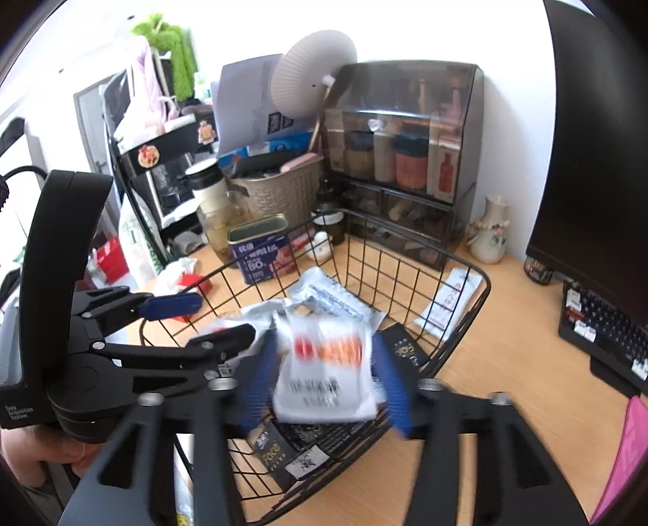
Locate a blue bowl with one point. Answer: I can't see the blue bowl here.
Please report the distance between the lens and point [527, 206]. Reply in plain English. Answer: I'd estimate 31.2 cm.
Which lies at the greater depth: the blurred white-and-orange packet or point [457, 134]? Reply in plain English. Answer: Point [457, 134] is further away.
